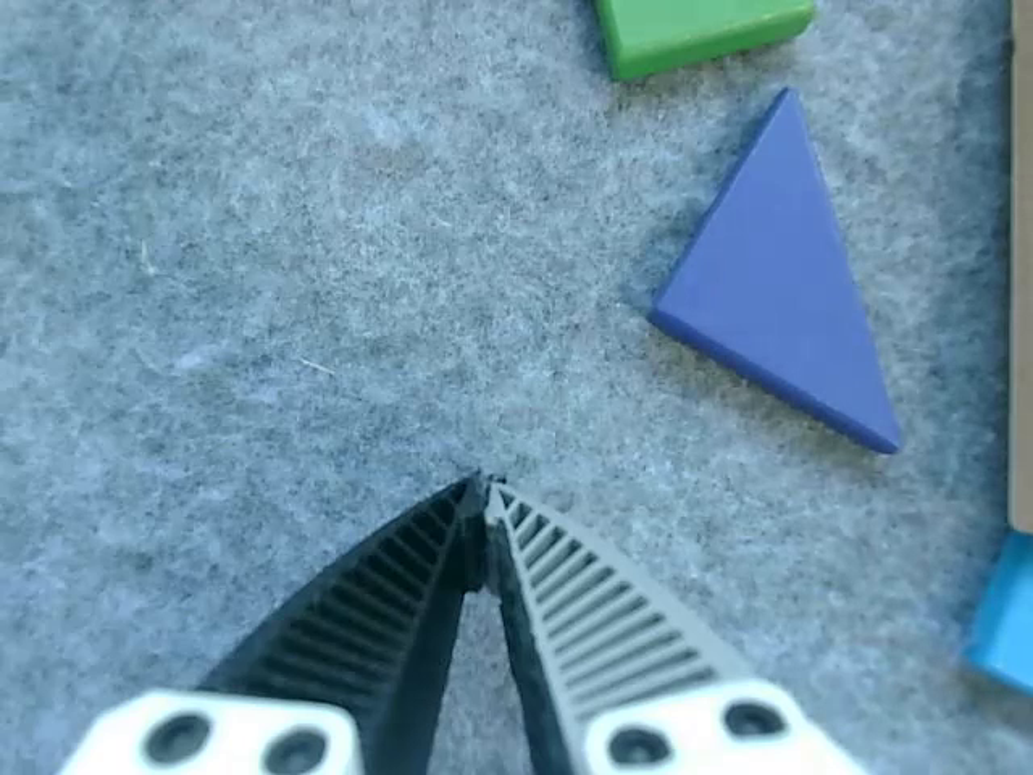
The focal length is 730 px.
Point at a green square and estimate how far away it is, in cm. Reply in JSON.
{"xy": [654, 36], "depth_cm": 12.5}
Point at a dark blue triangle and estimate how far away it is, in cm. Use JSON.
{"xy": [762, 294], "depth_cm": 12.1}
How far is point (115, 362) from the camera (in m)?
0.14
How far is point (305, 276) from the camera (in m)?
0.14
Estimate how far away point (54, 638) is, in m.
0.13
